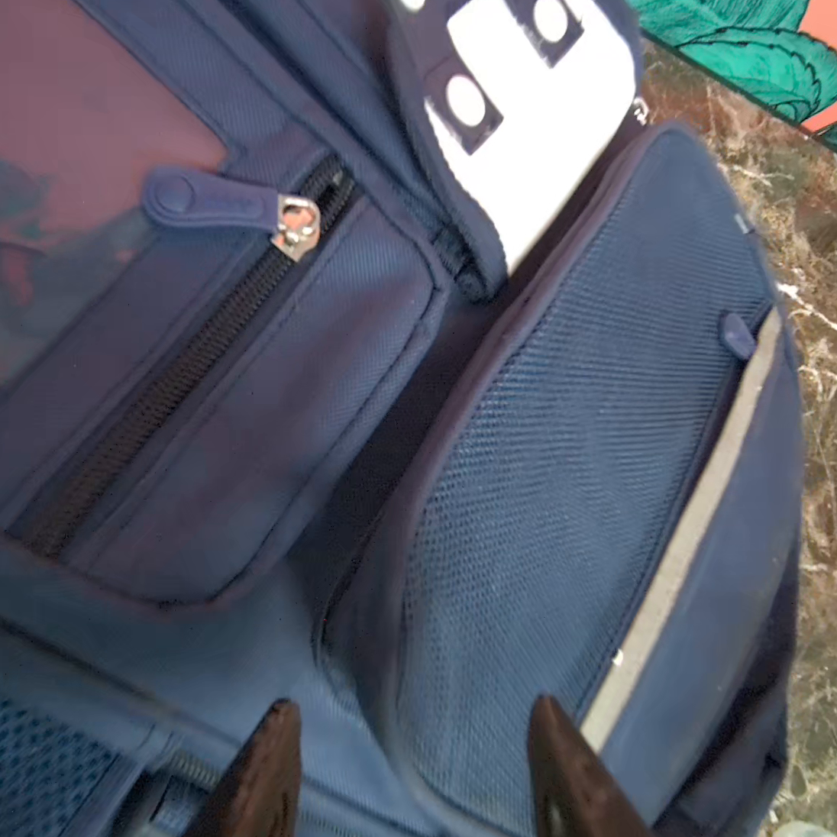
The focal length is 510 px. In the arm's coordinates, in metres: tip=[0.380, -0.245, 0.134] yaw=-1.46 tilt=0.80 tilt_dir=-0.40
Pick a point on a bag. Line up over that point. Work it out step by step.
Bag: pixel (243, 359)
Where the gripper would land: (355, 695)
Gap right in the image ~ -0.028 m
Gap up in the image ~ 0.073 m
Image right, in the arm's axes = (cos(yaw), sin(yaw)) = (cos(-1.46), sin(-1.46)) = (0.111, -0.994)
Image up, in the arm's axes = (-sin(yaw), cos(yaw)) = (0.994, 0.111)
Move = gap right * image right + gap up * image up = -0.028 * (0.111, -0.994) + 0.073 * (0.994, 0.111) = (0.069, 0.036) m
Goal = tip + move = (0.380, -0.245) + (0.069, 0.036) = (0.449, -0.209) m
Distance to move = sqrt(0.069**2 + 0.036**2) = 0.078 m
Lined up to begin with (within 0.02 m)? 0.078 >= 0.02, so no
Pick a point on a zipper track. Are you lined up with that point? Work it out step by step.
Zipper track: pixel (50, 531)
Where the gripper would land: (355, 695)
Gap right in the image ~ -0.063 m
Gap up in the image ~ 0.034 m
Image right, in the arm's axes = (cos(yaw), sin(yaw)) = (cos(-1.46), sin(-1.46)) = (0.111, -0.994)
Image up, in the arm's axes = (-sin(yaw), cos(yaw)) = (0.994, 0.111)
Move = gap right * image right + gap up * image up = -0.063 * (0.111, -0.994) + 0.034 * (0.994, 0.111) = (0.027, 0.066) m
Goal = tip + move = (0.380, -0.245) + (0.027, 0.066) = (0.407, -0.179) m
Distance to move = sqrt(0.027**2 + 0.066**2) = 0.071 m
Lined up (within 0.02 m)? 0.071 >= 0.02, so no
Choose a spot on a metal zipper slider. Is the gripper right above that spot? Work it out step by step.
Metal zipper slider: pixel (188, 196)
Where the gripper would land: (355, 695)
Gap right in the image ~ -0.043 m
Gap up in the image ~ 0.106 m
Image right, in the arm's axes = (cos(yaw), sin(yaw)) = (cos(-1.46), sin(-1.46)) = (0.111, -0.994)
Image up, in the arm's axes = (-sin(yaw), cos(yaw)) = (0.994, 0.111)
Move = gap right * image right + gap up * image up = -0.043 * (0.111, -0.994) + 0.106 * (0.994, 0.111) = (0.101, 0.055) m
Goal = tip + move = (0.380, -0.245) + (0.101, 0.055) = (0.481, -0.190) m
Distance to move = sqrt(0.101**2 + 0.055**2) = 0.115 m
Lined up (within 0.02 m)? 0.115 >= 0.02, so no
